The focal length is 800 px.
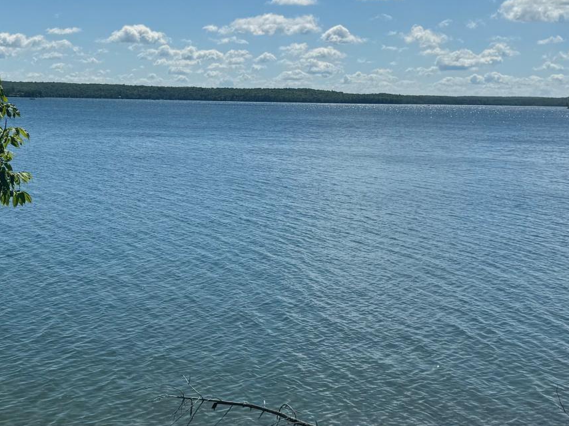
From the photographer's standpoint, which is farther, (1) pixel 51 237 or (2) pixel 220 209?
(2) pixel 220 209

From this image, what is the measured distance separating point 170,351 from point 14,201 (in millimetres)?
14377

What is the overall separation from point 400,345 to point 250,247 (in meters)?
15.6

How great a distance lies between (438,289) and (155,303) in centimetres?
1202

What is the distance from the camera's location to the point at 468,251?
42885 mm

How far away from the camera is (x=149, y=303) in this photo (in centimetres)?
2958

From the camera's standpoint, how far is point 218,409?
20.9 metres

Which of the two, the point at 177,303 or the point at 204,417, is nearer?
the point at 204,417

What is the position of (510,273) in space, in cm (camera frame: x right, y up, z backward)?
(987, -267, -3826)

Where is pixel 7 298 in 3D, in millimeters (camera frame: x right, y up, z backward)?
(-10329, -3221, -28994)

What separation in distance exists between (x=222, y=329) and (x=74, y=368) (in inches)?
235

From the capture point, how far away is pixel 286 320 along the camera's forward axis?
28796 mm

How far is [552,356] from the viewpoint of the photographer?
27.0 m

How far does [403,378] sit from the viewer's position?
24011 mm

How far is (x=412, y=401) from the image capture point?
22.3m

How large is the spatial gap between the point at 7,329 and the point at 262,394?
913cm

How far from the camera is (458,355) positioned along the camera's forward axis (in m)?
26.3

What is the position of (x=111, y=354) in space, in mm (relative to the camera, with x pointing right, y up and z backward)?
(-5269, -4296, -24087)

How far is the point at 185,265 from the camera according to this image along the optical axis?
3639cm

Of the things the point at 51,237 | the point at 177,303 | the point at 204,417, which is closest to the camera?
the point at 204,417

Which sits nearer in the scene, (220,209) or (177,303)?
(177,303)

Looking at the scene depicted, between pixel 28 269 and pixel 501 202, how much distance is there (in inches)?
1643

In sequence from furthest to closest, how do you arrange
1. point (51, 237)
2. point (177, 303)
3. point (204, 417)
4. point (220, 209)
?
point (220, 209), point (51, 237), point (177, 303), point (204, 417)
